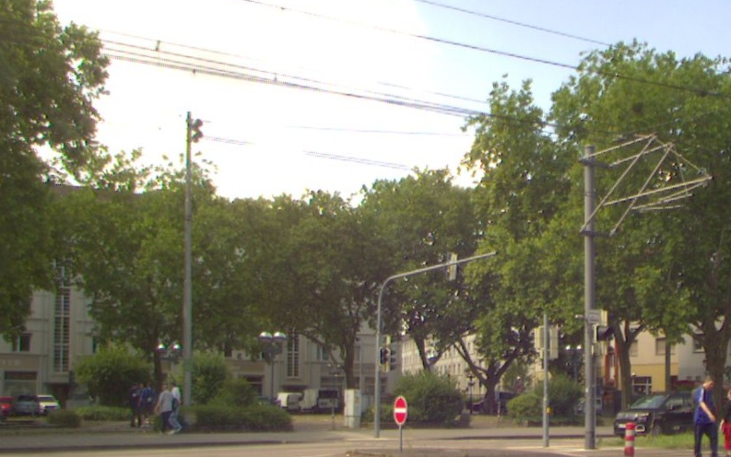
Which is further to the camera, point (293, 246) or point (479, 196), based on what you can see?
point (479, 196)

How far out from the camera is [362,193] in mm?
77398

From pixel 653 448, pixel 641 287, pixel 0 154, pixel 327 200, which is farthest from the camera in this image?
pixel 327 200

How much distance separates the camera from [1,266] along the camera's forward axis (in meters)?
30.5

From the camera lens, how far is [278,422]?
35054mm

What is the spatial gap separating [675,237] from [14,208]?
2911cm

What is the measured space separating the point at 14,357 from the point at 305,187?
30709 millimetres

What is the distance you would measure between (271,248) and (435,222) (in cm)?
1253

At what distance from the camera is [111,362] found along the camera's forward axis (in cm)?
4890

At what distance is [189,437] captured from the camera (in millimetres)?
30114

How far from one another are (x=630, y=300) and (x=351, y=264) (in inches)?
1127

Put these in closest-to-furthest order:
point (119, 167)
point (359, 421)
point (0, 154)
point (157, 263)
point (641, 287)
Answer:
point (0, 154), point (359, 421), point (641, 287), point (157, 263), point (119, 167)

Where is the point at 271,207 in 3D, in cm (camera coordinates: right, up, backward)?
(-685, 133, -6985)

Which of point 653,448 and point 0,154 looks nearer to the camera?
point 653,448

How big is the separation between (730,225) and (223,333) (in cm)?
3253

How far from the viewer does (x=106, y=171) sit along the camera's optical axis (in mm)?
67597

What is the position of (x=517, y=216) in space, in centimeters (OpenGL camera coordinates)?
(1012, 82, -5976)

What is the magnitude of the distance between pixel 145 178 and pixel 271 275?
13317mm

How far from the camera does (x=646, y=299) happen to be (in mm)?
43715

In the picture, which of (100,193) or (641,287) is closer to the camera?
(641,287)

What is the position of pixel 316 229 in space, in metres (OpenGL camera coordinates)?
(-3.44, -0.16, -68.52)

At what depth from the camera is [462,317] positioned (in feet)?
215

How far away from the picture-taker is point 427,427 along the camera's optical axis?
38.0 meters
